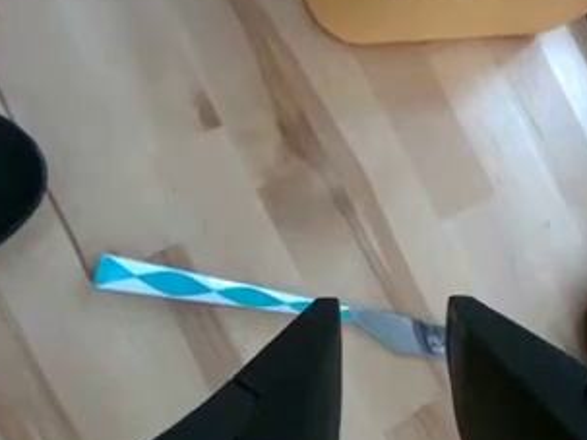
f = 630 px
Estimate the distance that separates the surface at [291, 97] and the surface at [276, 301]. No need to be exact.

~11 cm

Estimate the distance that separates the surface at [580, 148] and the blue-and-white handle at [196, 289]. No need to be exact.

~26 cm

Estimate the distance that separates the surface at [417, 64] and the surface at [347, 349]. No need to be exact.

~17 cm

Estimate the distance that separates the surface at [281, 278] and the surface at [221, 142]. No need to be exact.

~7 cm

What is the depth value of the blue-and-white handle at [196, 289]? No need to be exact.

~29 cm

Tell me the distance from the viewpoint to the surface at [417, 64]. No need to be exact.

~36 cm

Give me the depth of the surface at [347, 349]. No need to be exact.

~31 cm

The surface at [580, 148] or the surface at [291, 97], farther from camera?

The surface at [580, 148]

